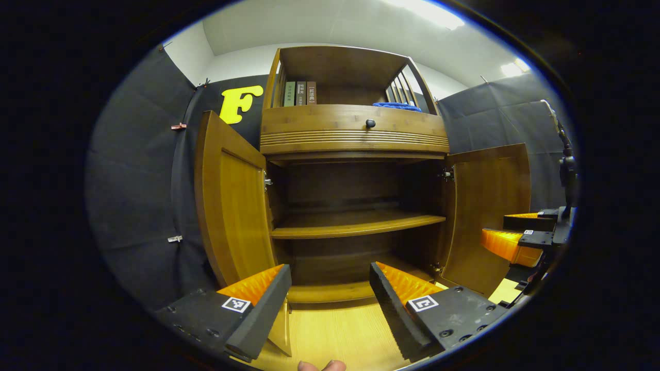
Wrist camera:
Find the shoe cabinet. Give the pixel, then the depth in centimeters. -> (353, 134), 39 cm
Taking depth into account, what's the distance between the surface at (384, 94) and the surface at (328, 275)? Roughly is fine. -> Around 113 cm.
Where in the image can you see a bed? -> Not in the image.
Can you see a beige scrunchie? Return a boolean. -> False
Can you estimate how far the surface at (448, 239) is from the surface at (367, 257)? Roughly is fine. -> Around 45 cm.
